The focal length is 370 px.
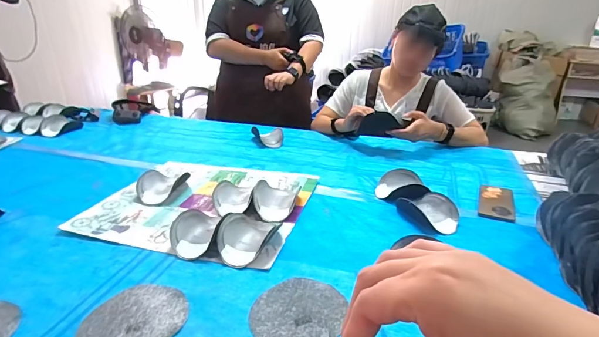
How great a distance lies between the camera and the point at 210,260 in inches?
26.89

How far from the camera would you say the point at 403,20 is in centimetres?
121.4

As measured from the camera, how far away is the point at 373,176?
101.3cm

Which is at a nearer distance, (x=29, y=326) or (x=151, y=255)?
(x=29, y=326)

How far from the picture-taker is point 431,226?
2.466ft

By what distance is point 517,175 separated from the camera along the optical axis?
1.005 m

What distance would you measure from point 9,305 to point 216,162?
1.979ft

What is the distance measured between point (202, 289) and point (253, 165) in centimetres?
51.3

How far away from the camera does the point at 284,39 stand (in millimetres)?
1523

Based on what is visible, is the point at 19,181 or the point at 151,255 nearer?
the point at 151,255

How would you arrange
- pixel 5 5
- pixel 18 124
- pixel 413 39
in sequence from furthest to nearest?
pixel 5 5
pixel 18 124
pixel 413 39

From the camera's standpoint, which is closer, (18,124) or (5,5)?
(18,124)

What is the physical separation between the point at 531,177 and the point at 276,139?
0.776 meters

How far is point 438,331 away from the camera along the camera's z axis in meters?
0.150

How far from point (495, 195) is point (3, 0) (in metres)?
2.637

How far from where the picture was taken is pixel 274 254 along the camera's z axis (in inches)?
27.36

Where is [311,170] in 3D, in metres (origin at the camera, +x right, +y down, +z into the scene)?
(0.034, 0.005, 1.056)

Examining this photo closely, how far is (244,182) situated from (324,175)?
0.220 meters

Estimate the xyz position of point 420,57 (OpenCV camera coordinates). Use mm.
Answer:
(395, -360, 1179)

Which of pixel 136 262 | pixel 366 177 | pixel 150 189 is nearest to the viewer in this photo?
pixel 136 262

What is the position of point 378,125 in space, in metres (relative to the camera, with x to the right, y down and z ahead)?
(0.246, -0.134, 1.142)

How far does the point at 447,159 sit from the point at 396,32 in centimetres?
47.2

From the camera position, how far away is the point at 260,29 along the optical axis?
150.9 centimetres
